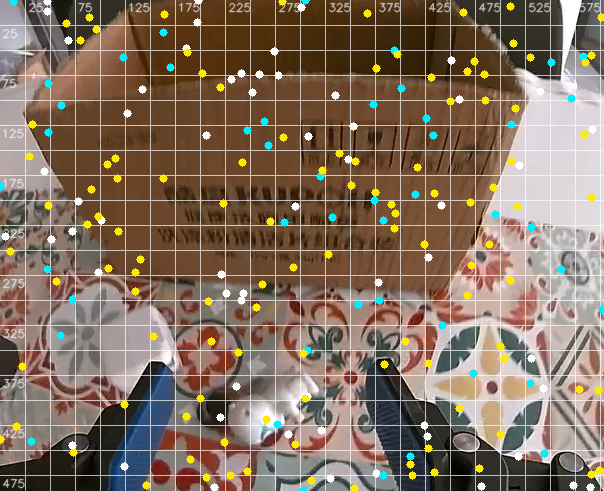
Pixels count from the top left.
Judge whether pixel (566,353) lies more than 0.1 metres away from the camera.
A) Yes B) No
A
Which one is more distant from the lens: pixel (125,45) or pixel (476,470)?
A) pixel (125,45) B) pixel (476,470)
A
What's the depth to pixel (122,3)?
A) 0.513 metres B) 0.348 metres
A
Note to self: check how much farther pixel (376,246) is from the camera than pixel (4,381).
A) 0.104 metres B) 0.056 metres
A
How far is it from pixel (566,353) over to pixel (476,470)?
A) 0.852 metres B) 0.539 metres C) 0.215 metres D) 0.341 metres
C
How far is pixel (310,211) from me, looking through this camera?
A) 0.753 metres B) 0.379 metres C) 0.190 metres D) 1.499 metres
C
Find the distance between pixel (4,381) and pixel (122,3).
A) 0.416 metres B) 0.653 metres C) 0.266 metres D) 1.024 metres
B
